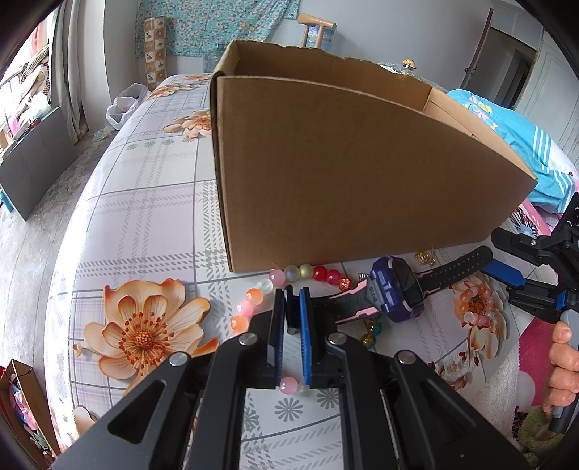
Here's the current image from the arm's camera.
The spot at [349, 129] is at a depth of 7.2 cm.
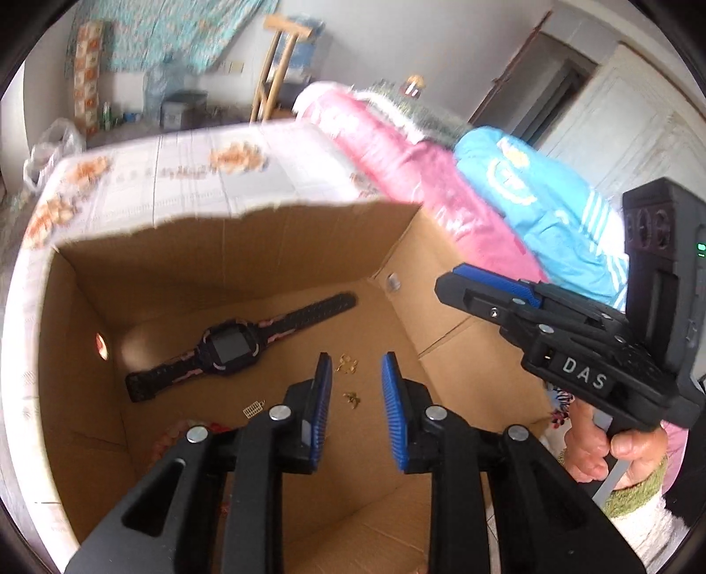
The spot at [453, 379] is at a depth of 24.6 cm.
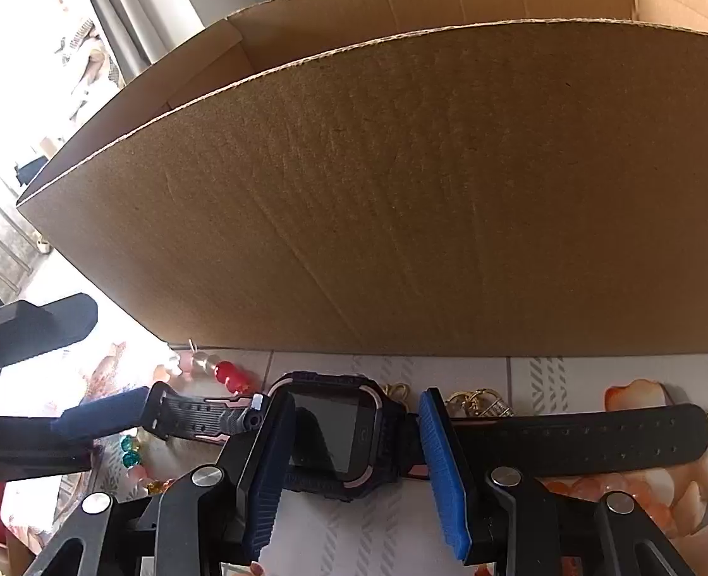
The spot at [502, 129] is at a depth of 7.1 cm.
